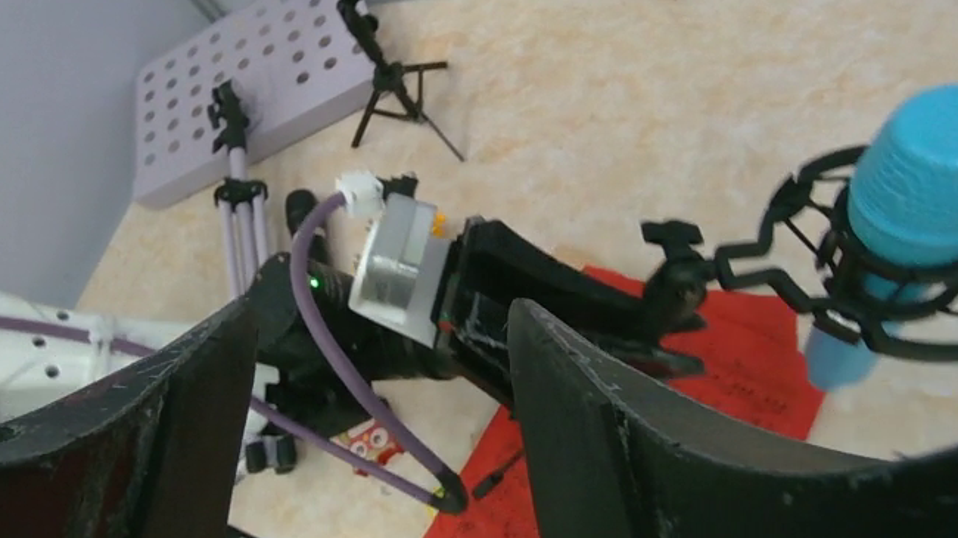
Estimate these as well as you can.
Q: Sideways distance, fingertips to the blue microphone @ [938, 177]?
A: Right by 174 mm.
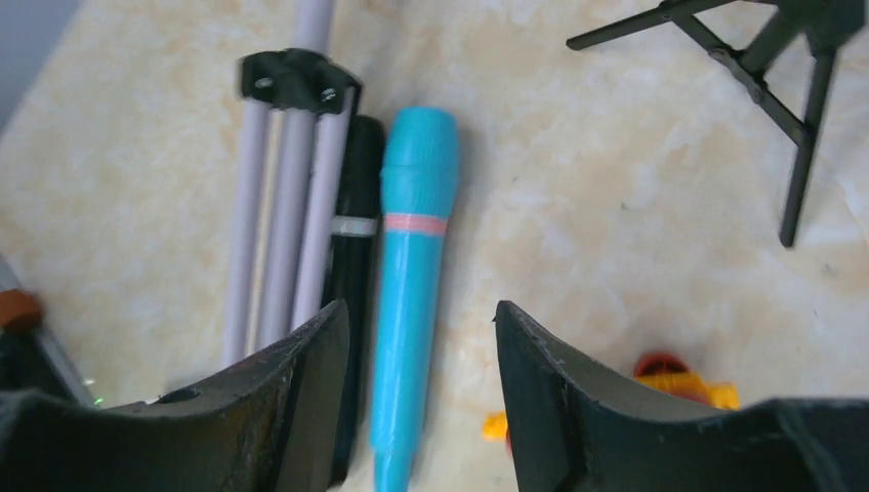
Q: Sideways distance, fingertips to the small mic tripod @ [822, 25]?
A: Right by 140 mm.
